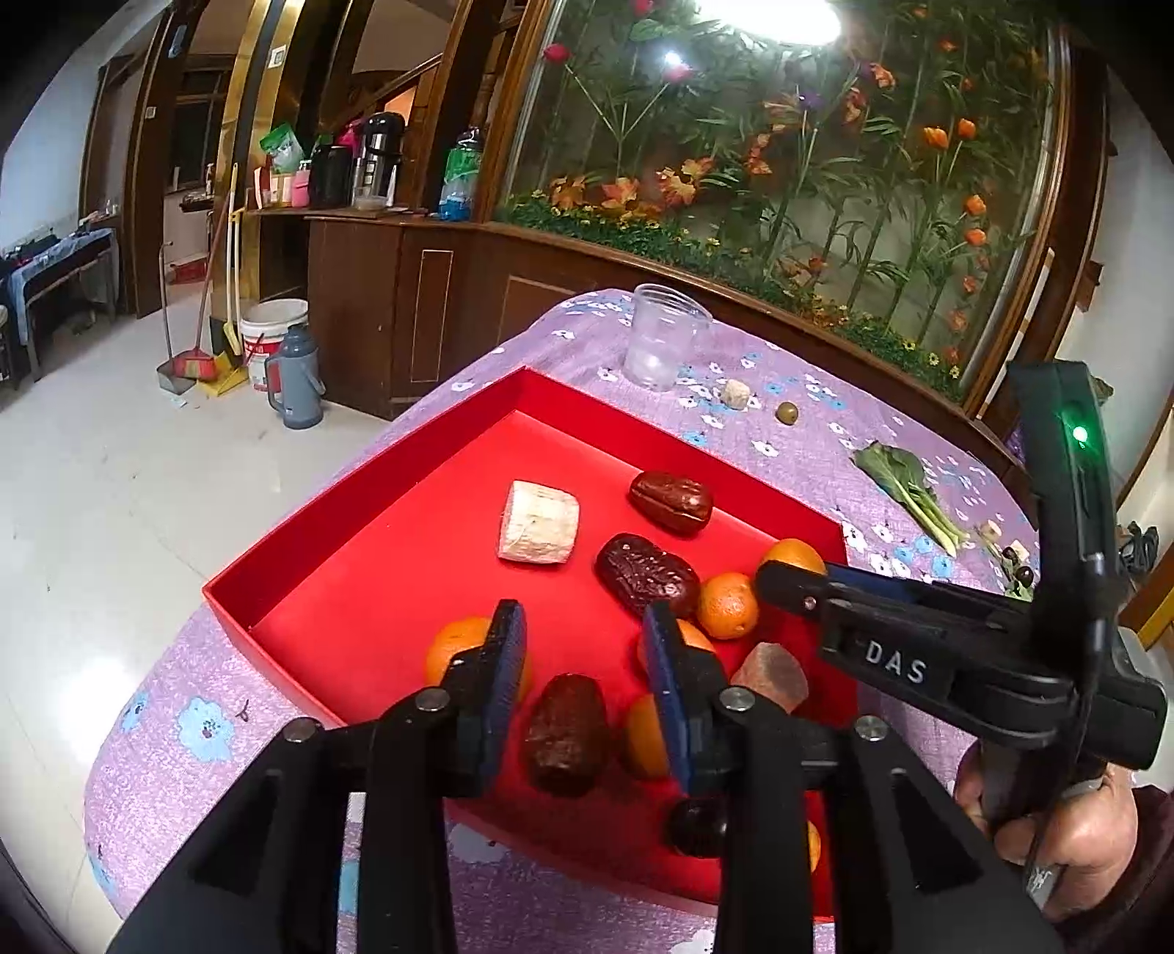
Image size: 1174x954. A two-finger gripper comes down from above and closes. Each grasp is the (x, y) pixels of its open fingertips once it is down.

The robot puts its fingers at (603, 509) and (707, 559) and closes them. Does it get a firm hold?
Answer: No

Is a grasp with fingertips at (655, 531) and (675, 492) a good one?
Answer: Yes

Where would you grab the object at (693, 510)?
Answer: [[634, 471], [704, 552]]

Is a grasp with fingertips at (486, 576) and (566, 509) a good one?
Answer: Yes

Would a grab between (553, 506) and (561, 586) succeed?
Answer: Yes

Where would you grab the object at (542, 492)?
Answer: [[478, 529], [589, 550]]

